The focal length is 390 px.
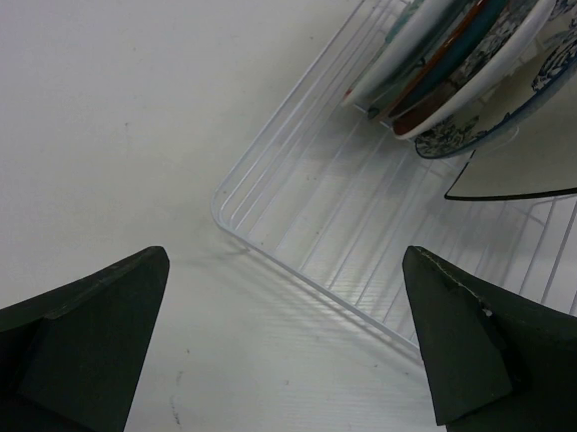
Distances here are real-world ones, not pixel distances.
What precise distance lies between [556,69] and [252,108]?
268 mm

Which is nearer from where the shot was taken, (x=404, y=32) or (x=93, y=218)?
(x=404, y=32)

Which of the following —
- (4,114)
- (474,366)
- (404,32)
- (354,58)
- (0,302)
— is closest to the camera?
(474,366)

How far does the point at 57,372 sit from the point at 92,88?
1.238ft

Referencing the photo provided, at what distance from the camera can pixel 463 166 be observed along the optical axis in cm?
42.7

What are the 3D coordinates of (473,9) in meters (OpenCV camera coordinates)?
(0.127, -0.142, 0.261)

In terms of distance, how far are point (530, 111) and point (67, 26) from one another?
1.448ft

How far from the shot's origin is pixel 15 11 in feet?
1.329

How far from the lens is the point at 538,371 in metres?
0.065

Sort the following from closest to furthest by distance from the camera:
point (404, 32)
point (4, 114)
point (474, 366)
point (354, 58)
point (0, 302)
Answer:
point (474, 366) → point (404, 32) → point (0, 302) → point (4, 114) → point (354, 58)

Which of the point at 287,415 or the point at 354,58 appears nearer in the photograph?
the point at 287,415

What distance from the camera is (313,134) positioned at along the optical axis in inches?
16.22

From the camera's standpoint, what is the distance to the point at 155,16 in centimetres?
42.6

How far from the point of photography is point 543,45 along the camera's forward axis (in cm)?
29.4

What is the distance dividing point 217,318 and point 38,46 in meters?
0.329

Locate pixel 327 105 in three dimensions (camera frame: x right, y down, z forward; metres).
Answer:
(0.042, -0.120, 0.424)

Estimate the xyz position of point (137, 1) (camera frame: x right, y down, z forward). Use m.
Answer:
(-0.166, -0.236, 0.429)

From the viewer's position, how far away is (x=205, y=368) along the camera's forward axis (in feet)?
1.100

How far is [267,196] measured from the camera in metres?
0.386

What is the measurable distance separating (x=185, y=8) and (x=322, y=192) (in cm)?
25.9

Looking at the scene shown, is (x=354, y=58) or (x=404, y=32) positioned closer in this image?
(x=404, y=32)

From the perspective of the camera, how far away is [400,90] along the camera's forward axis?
324 millimetres

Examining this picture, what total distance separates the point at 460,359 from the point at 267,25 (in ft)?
1.424
